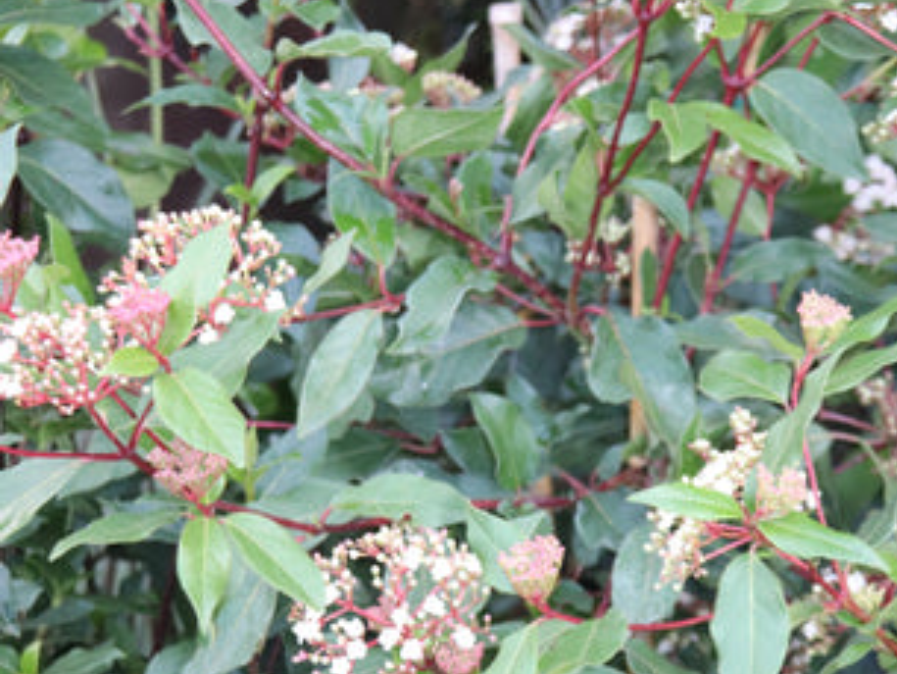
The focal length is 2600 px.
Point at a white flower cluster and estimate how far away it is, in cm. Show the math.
Pixel: (395, 610)
Opposite edges: (295, 634), (486, 587)
Size in the image = √((486 - 295)² + (634 - 587)²) = 197 px
Physical size ≈ 7.0 cm
Distance = focal length × physical size / size in the image = 2600 × 7.0 / 197 = 92.4 cm
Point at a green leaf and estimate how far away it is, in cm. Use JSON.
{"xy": [748, 637], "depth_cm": 87.5}
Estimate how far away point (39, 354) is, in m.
0.875
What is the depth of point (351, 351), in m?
0.982
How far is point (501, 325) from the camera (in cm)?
110.7
